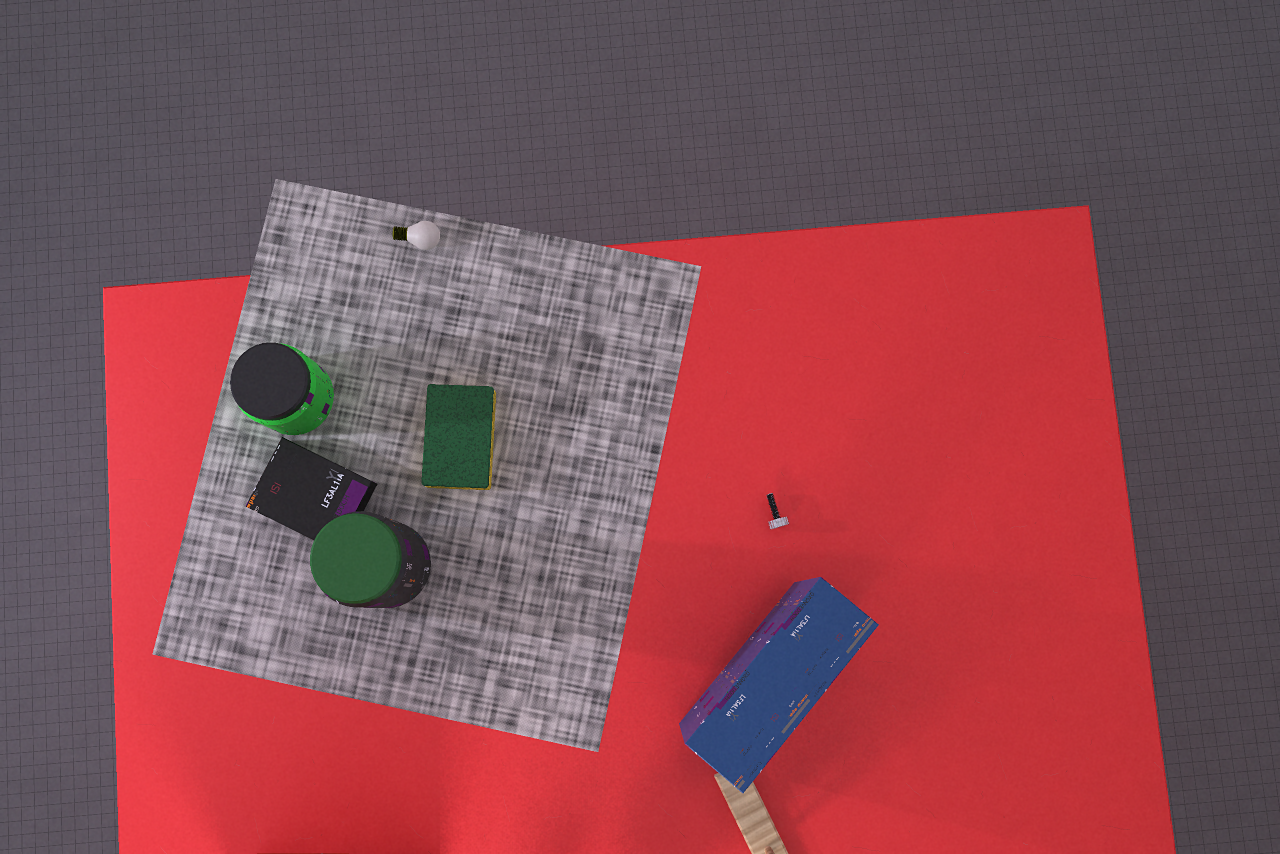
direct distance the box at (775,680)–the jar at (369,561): 0.35 m.
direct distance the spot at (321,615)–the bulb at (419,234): 0.37 m.
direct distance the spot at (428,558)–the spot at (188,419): 0.27 m.
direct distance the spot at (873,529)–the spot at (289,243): 0.63 m.
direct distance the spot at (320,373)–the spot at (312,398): 0.04 m.
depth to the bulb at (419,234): 1.28 m.
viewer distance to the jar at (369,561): 1.12 m.
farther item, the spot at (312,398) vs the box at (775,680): The spot at (312,398).
